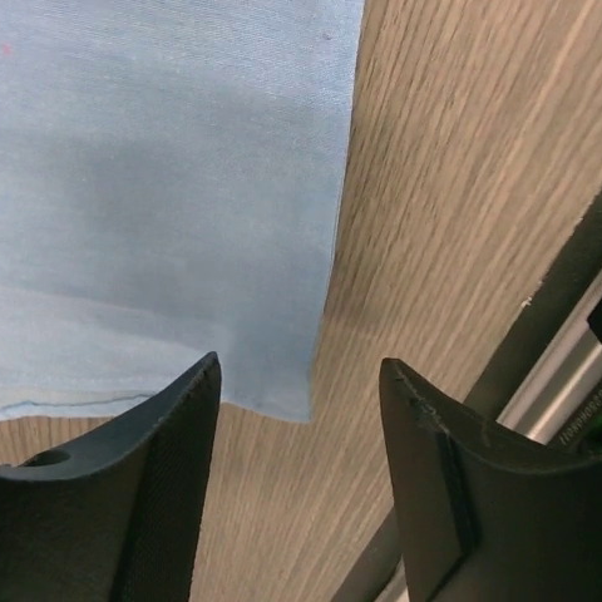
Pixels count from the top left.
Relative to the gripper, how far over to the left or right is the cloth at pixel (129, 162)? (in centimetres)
4.4 centimetres to the left
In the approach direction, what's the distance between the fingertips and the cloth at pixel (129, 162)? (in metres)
about 0.026 metres
